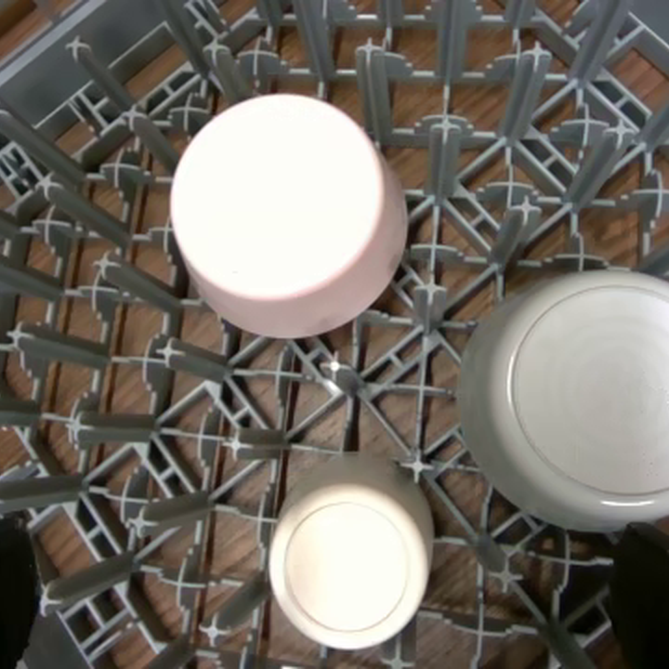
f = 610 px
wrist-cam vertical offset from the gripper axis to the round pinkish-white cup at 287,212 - 0.8 cm up
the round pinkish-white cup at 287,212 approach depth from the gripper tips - 19.3 cm
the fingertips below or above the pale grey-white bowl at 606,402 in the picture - below
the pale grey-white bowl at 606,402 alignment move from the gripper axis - 10.8 cm right; 4.9 cm down
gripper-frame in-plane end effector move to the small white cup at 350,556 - 1.0 cm right; 9.2 cm down
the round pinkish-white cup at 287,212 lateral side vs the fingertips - left
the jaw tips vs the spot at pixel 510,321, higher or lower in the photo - lower
